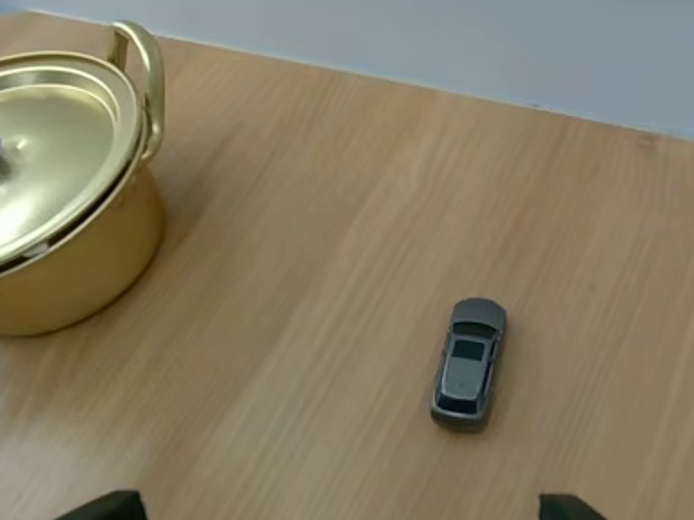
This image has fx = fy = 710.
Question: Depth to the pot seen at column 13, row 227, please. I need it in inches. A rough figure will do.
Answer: Around 14 in.

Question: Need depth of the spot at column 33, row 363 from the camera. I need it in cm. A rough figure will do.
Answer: About 39 cm from the camera.

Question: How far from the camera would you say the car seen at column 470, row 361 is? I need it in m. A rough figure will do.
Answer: The depth is 0.31 m.

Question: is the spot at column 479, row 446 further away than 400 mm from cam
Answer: nope

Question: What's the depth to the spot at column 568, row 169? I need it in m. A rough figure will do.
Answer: About 0.40 m.

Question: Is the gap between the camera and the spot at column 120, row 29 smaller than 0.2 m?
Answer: nope

